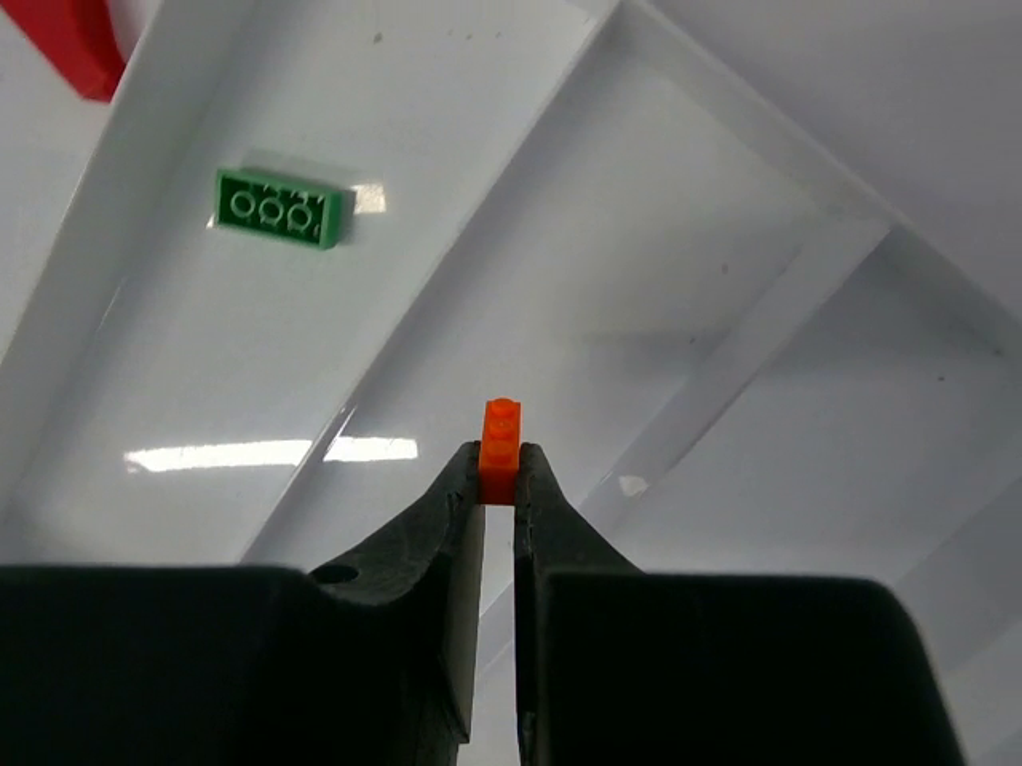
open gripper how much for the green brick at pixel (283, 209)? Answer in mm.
16
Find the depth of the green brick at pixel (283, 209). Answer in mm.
171
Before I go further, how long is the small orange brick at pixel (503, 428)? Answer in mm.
23
